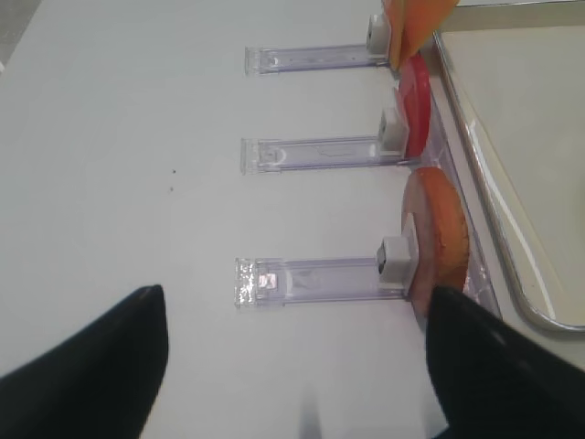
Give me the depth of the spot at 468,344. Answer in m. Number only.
0.102
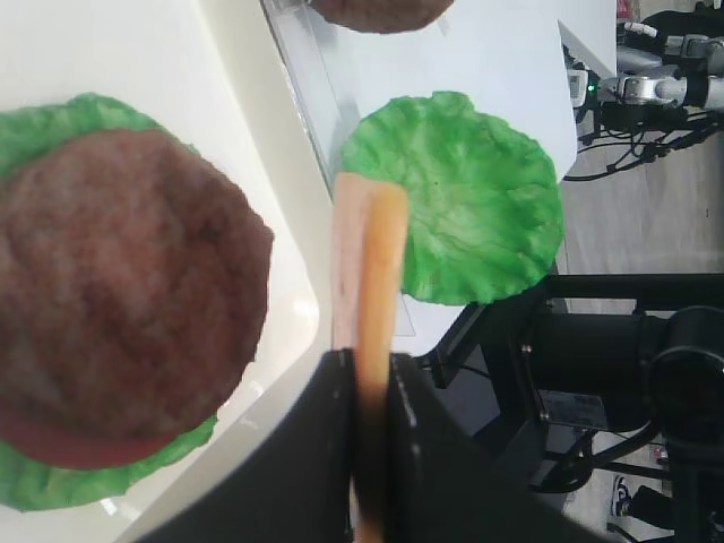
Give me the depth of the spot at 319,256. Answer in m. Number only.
0.260
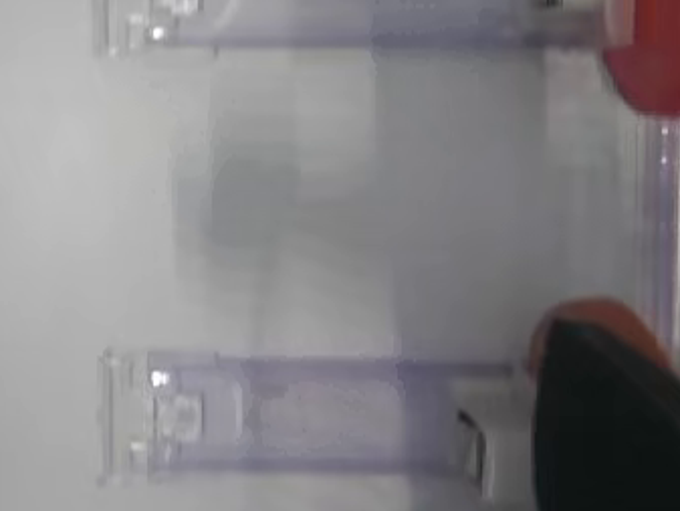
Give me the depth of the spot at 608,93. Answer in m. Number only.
0.307
